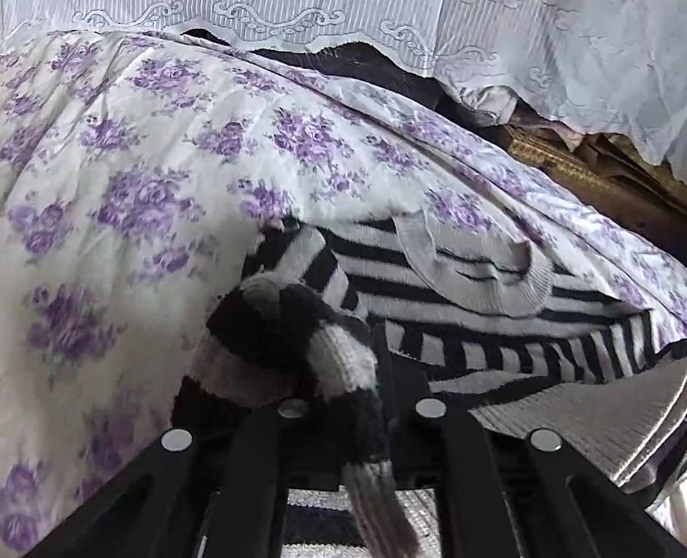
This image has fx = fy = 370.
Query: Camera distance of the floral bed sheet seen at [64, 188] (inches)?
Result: 7.8 inches.
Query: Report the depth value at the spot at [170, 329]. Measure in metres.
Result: 0.175 metres.
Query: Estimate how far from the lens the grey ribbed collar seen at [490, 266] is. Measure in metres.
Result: 0.293 metres.
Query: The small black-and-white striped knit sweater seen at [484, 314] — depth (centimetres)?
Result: 26.3 centimetres.
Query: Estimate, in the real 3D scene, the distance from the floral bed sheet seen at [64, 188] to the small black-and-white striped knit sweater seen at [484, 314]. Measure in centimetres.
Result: 32.2 centimetres.
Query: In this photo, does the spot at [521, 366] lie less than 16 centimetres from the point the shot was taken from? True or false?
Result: False.
